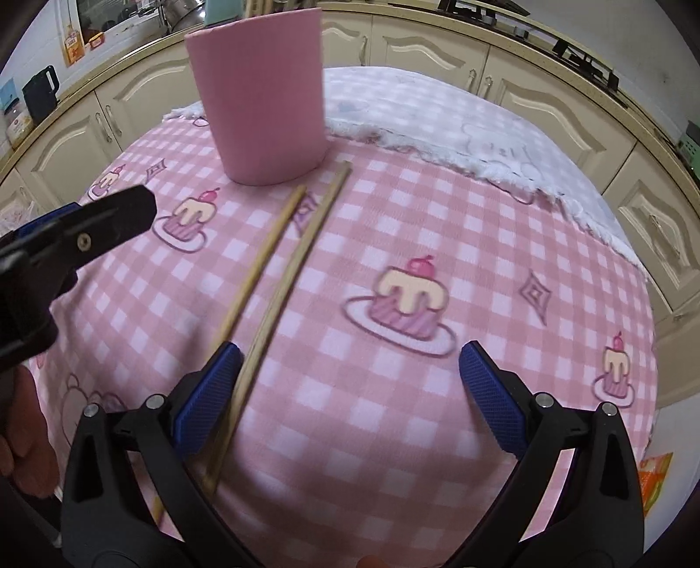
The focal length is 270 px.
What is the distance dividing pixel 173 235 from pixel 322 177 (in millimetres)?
106

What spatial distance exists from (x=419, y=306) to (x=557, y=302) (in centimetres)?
9.0

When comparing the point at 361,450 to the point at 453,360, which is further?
the point at 453,360

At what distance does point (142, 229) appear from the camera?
7.8cm

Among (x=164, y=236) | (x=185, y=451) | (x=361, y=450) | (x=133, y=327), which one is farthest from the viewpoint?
(x=164, y=236)

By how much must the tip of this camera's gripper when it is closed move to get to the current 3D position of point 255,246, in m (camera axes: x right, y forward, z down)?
(-0.054, 0.012, -0.049)

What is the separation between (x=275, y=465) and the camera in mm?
86

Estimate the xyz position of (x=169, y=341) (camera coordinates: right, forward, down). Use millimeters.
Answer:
(-92, 110, 37)

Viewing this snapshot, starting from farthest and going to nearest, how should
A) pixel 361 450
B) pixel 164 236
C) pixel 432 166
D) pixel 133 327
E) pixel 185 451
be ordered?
pixel 432 166 → pixel 164 236 → pixel 133 327 → pixel 361 450 → pixel 185 451

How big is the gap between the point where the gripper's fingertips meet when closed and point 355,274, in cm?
3.4

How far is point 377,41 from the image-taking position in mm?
630

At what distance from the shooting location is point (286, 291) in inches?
4.95

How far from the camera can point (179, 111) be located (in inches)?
9.37

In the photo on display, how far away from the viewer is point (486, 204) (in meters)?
0.16

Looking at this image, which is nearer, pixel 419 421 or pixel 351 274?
pixel 419 421

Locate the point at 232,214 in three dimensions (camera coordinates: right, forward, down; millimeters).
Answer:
(-74, 153, -34)

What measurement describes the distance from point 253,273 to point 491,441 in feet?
0.46

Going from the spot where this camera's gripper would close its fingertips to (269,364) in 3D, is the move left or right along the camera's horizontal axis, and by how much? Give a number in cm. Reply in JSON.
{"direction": "left", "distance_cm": 3.7}

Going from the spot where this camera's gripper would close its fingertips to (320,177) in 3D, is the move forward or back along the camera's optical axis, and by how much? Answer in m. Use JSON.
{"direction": "forward", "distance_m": 0.041}

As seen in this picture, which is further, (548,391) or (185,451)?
(548,391)

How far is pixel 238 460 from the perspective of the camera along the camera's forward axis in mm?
85

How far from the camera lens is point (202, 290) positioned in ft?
0.41

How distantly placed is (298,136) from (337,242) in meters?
0.07

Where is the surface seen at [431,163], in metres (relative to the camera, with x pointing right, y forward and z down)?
(0.058, 0.182, -0.077)

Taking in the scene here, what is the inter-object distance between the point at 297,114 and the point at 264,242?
0.248ft

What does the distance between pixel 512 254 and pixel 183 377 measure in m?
0.18

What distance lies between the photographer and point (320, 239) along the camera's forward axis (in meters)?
0.14
